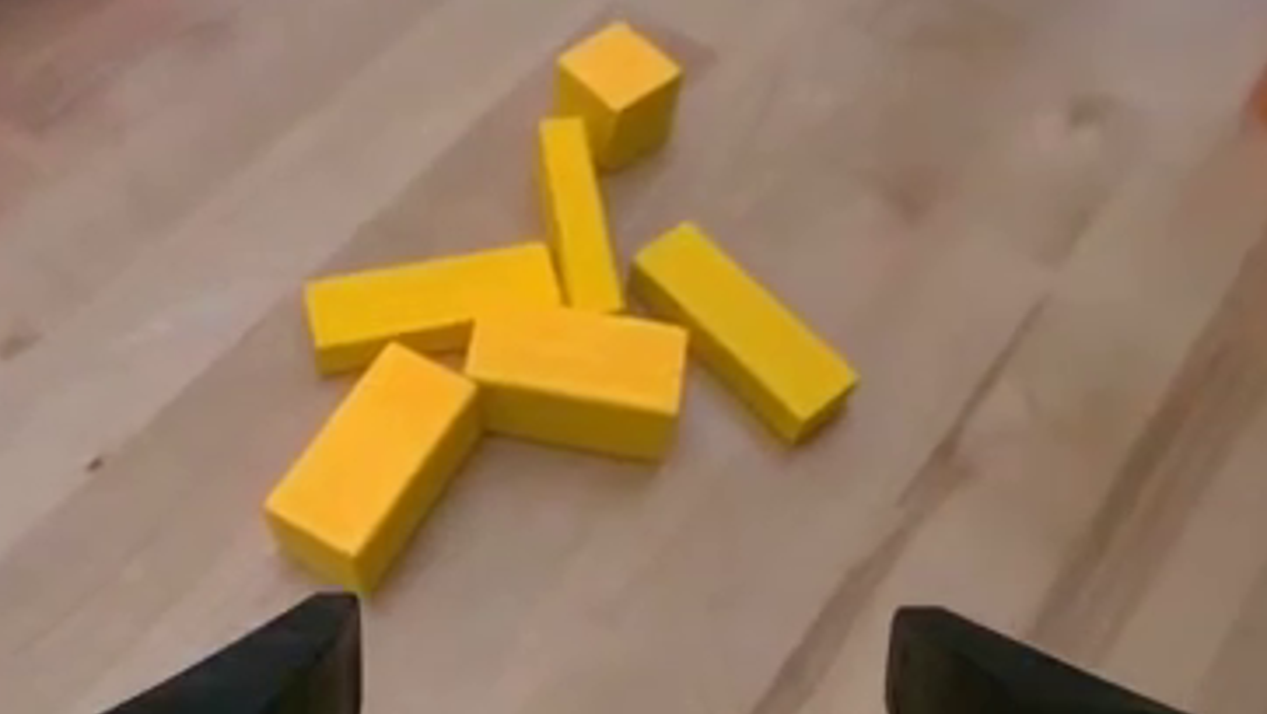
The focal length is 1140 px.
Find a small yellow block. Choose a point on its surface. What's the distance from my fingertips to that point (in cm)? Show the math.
Where the fingertips would meet: at (626, 669), depth ≈ 11.0 cm
Small yellow block: at (414, 302), depth ≈ 33.8 cm
Ahead = object depth - fingertip depth = 33.8 - 11.0 = 22.8 cm
Right of the fingertips ≈ -4.2 cm
Down from the fingertips ≈ -6.9 cm
Distance = √(ahead² + right² + down²) = √(22.8² + (-4.2)² + (-6.9)²) = 24.2 cm
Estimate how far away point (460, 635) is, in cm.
30.7
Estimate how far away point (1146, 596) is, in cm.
31.9
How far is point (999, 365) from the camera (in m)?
0.35
